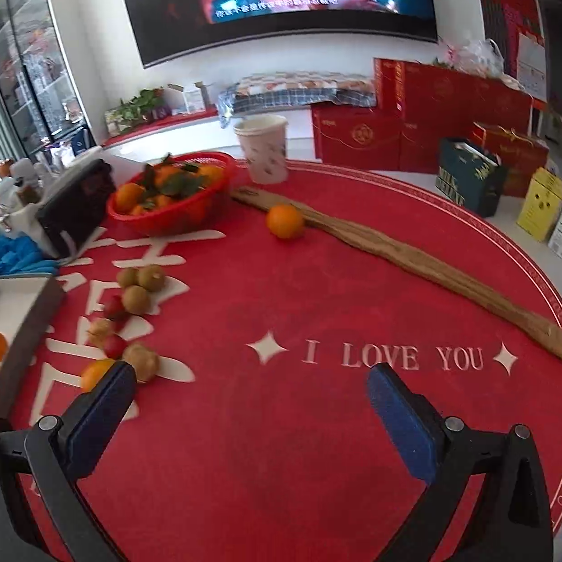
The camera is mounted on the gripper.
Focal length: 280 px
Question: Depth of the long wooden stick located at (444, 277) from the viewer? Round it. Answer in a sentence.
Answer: The distance from the camera to the long wooden stick located at (444, 277) is 19 cm.

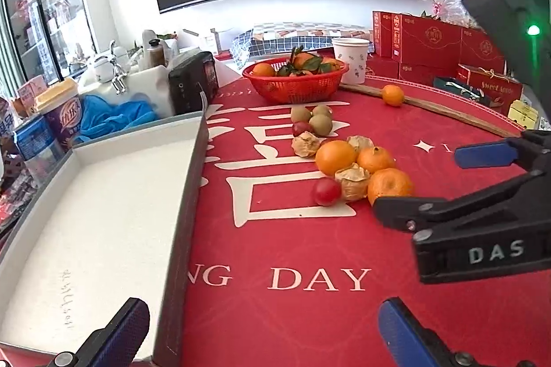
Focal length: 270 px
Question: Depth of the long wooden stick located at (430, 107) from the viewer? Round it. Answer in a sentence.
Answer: The distance from the camera to the long wooden stick located at (430, 107) is 33 cm.

